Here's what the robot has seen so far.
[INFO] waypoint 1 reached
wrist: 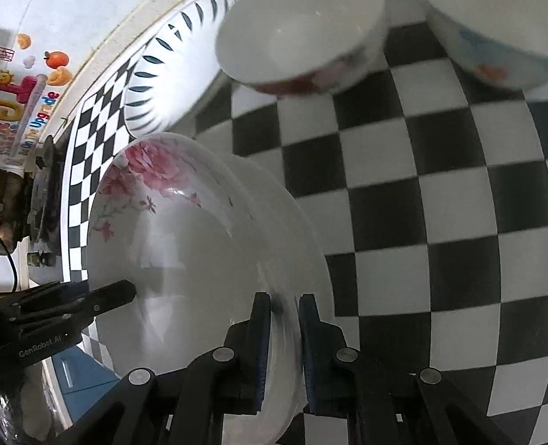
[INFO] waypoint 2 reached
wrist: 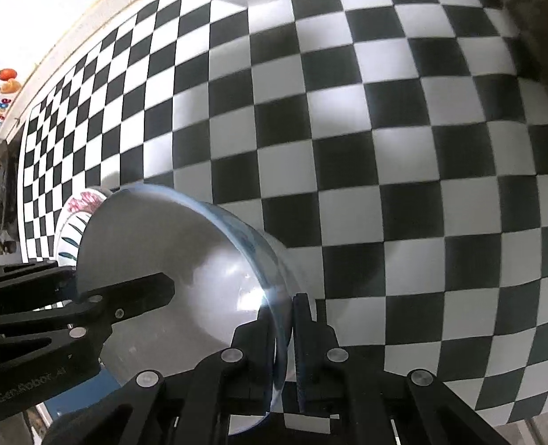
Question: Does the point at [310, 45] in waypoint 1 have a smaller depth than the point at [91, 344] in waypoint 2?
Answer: no

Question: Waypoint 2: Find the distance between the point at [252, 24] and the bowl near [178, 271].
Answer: ~0.219 meters

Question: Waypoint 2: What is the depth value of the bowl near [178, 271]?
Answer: ~0.147 meters

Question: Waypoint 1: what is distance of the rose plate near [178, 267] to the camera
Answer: ~0.188 meters

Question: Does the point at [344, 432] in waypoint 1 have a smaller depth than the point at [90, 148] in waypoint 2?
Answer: yes

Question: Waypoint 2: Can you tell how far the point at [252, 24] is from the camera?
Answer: ~0.203 meters

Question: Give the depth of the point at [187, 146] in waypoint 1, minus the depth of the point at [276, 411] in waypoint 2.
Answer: -0.076 meters

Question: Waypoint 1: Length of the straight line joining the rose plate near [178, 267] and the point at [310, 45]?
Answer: ~0.182 meters

